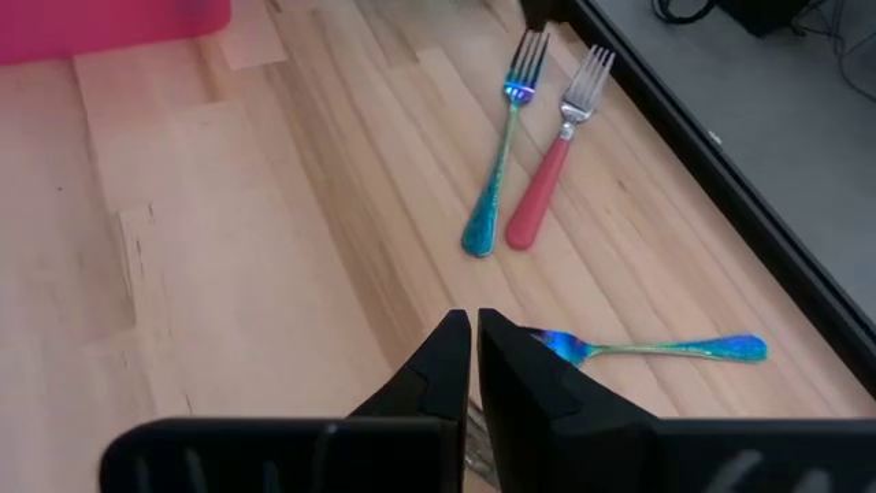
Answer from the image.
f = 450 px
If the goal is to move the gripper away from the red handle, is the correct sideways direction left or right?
left

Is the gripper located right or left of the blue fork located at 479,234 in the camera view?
left

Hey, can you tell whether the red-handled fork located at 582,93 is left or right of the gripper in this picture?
right

